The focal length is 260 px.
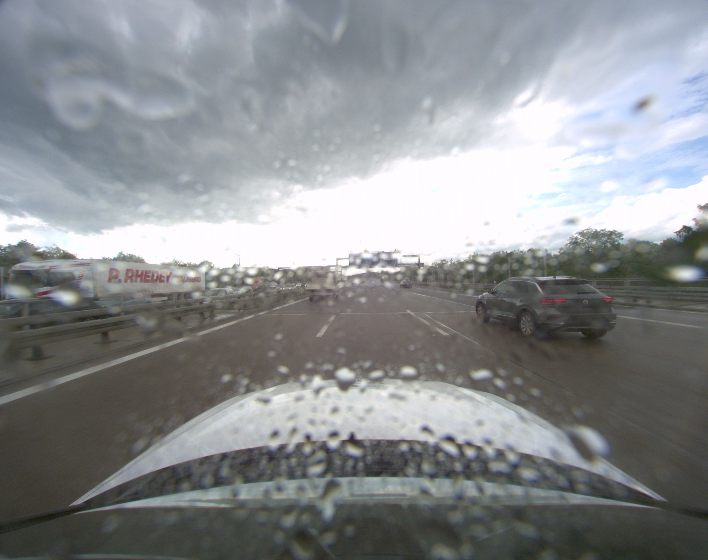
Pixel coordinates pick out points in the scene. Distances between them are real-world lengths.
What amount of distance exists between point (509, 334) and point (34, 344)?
10.1m

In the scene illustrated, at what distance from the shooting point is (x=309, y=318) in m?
10.7

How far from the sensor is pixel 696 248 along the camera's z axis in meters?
38.6

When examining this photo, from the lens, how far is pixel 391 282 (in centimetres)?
7389

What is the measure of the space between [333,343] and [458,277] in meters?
45.2

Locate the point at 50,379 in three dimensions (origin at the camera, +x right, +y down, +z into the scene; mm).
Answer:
(-4882, 1579, 4195)

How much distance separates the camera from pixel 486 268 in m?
36.9

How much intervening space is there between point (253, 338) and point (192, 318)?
5.07m

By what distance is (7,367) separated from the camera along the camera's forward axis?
452 cm

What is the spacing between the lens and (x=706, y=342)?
589 centimetres

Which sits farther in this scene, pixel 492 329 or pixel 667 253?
pixel 667 253

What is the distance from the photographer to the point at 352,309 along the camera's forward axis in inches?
538

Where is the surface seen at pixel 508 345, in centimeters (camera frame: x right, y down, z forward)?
(329, 145, 583)

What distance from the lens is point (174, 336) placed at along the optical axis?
743cm

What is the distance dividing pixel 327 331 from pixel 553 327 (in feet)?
18.0

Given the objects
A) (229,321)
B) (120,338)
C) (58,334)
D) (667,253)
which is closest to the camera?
(58,334)

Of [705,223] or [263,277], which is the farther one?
[263,277]

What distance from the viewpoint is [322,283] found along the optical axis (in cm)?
1796

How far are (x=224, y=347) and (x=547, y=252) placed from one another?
28.5 meters

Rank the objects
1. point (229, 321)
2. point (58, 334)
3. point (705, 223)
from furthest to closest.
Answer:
point (705, 223)
point (229, 321)
point (58, 334)

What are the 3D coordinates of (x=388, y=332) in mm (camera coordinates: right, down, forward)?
(821, 1479, 7402)

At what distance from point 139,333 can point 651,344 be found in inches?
493

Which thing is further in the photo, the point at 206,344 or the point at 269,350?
the point at 206,344
